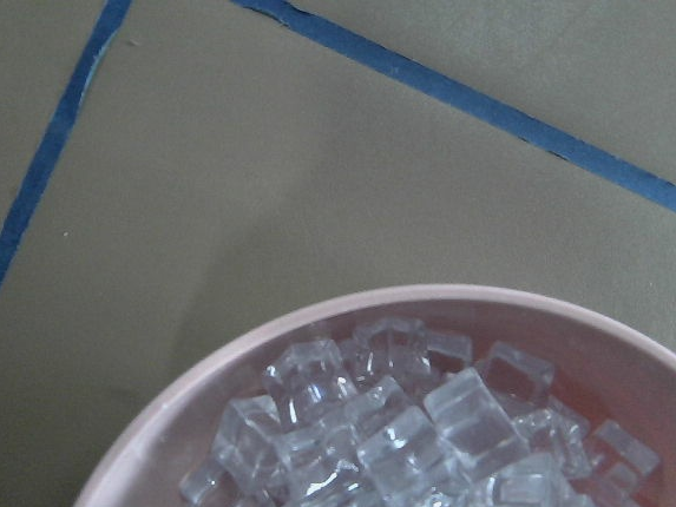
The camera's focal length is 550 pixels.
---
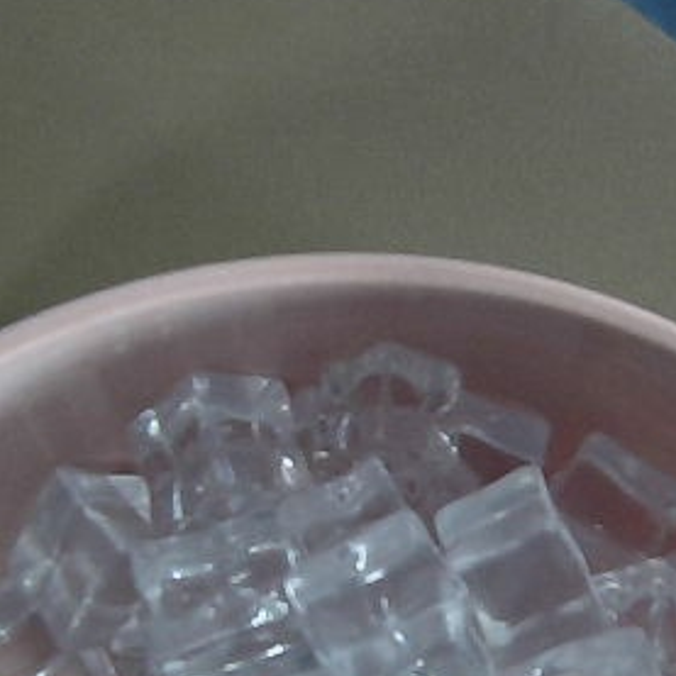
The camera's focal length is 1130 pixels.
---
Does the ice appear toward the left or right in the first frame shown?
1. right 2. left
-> 1.
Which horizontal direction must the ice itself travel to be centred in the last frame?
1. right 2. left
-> 2.
